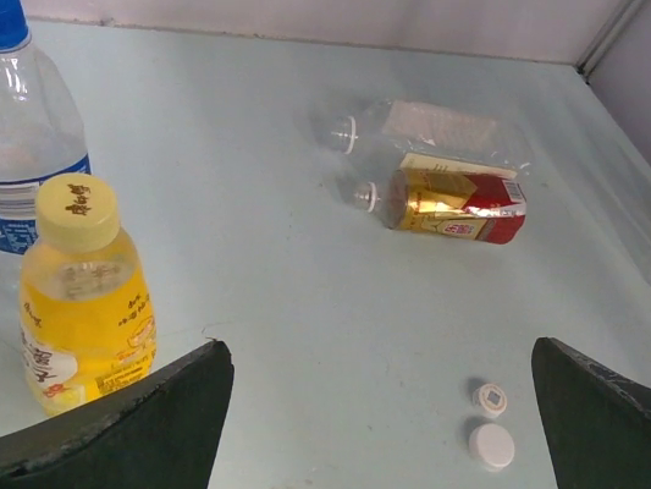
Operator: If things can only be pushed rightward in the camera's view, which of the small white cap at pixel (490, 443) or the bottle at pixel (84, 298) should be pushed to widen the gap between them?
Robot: the small white cap
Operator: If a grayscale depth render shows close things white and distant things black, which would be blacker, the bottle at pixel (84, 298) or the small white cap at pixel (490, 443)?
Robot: the small white cap
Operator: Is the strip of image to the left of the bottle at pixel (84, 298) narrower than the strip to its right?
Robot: yes
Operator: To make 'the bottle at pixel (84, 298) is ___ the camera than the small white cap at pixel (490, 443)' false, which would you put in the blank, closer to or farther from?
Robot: farther from
